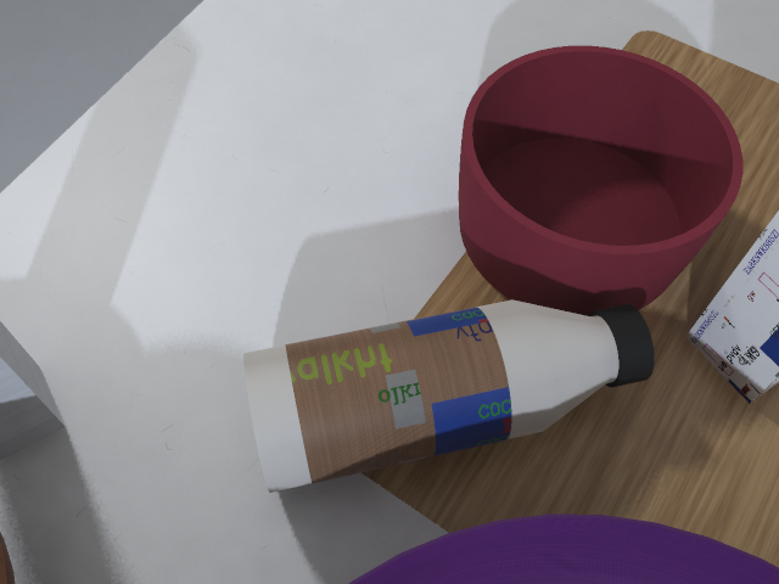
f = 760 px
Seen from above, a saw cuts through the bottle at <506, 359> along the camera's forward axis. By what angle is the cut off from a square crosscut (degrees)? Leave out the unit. 13
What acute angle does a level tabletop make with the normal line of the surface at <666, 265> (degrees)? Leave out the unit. 2
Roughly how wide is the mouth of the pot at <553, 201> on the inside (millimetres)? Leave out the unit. 103
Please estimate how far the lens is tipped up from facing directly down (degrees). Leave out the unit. 32
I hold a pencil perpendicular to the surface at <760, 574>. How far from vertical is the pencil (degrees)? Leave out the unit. 85
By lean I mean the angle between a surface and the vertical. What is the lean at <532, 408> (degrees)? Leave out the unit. 30
